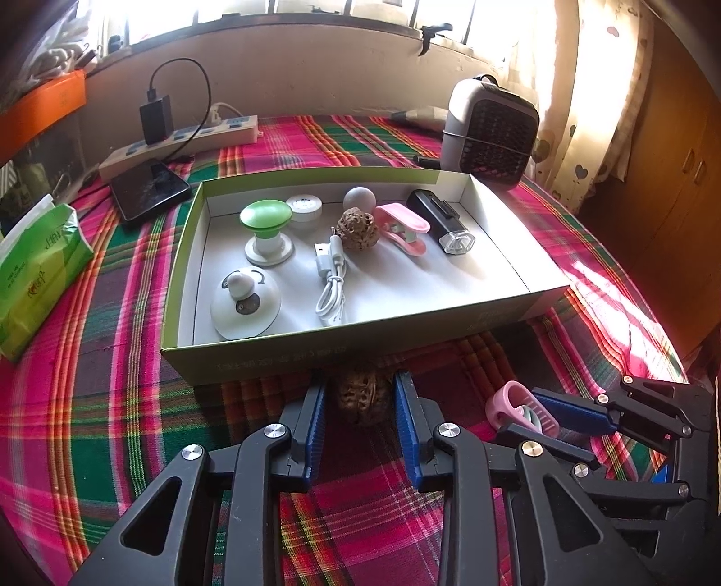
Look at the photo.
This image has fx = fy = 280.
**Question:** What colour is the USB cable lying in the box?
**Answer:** The USB cable is white.

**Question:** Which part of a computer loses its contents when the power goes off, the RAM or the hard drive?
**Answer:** The RAM

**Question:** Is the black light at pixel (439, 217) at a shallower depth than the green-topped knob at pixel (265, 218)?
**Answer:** Nope.

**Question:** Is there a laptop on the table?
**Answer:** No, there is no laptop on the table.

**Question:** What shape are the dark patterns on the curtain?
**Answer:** They are heart-shaped.

